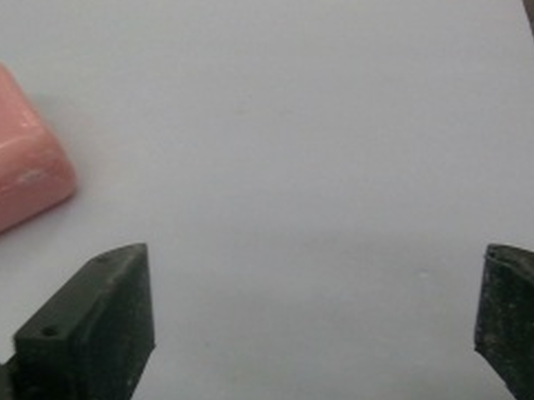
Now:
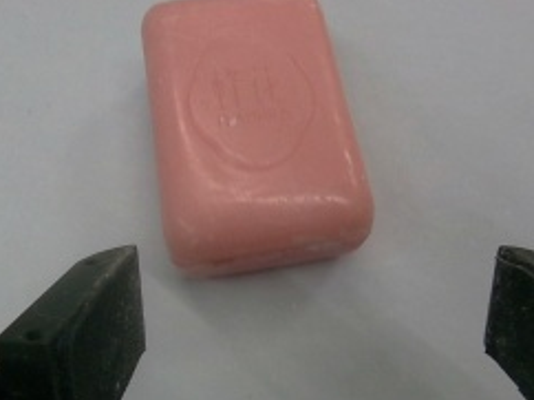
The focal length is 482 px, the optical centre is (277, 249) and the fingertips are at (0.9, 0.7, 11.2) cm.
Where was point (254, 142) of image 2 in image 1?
out of view
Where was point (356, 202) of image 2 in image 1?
[36, 133]
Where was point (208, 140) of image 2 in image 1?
out of view
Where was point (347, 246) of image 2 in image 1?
[52, 174]
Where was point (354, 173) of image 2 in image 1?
[30, 119]
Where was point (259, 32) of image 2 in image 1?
out of view
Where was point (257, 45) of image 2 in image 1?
out of view
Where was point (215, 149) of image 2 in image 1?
out of view
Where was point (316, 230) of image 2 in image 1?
[10, 160]
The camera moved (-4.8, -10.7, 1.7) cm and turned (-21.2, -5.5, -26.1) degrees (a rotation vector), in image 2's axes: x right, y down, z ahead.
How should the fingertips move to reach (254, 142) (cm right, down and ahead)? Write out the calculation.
In image 1: out of view, so can't triangulate
Depth by eye ≈ 11.9 cm
Right of the camera = (x − centre x) × depth ÷ focal length = (254 − 277) × 11.9 ÷ 482 = -0.6 cm
Down from the camera = (y − centre y) × depth ÷ focal length = (142 − 249) × 11.9 ÷ 482 = -2.6 cm
Offset = (right, down, depth) − fingertips = (-0.6, -2.6, 11.9) − (0.9, 0.7, 11.2) = (-1.5, -3.3, 0.7) cm
If I closed now, would that point be between the fingertips? no
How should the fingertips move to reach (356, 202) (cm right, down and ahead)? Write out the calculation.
In image 1: (36, 133)
Lens distortion: small
With the camera's turn undone = (36, 133) rotated by (21.2, 5.5, 26.1) degrees = (177, -180)
Disparity in y = -180 − 202 = -382 px
Pixels from centre = -180 − 249 = -429 px
Depth = (focal length × move down − pixels from centre × move ahead) ÷ disparity = (482 × (-10.7) − (-429) × 1.7) ÷ (-382) = (-5157.4 − (-729.3)) ÷ (-382) = -4428.1 ÷ (-382) = 11.6 cm
Right of the camera = (x − centre x) × depth ÷ focal length = (356 − 277) × 11.6 ÷ 482 = 1.9 cm
Down from the camera = (y − centre y) × depth ÷ focal length = (202 − 249) × 11.6 ÷ 482 = -1.1 cm
Offset = (right, down, depth) − fingertips = (1.9, -1.1, 11.6) − (0.9, 0.7, 11.2) = (1.0, -1.8, 0.4) cm
If I closed now, would that point be between the fingertips? maybe
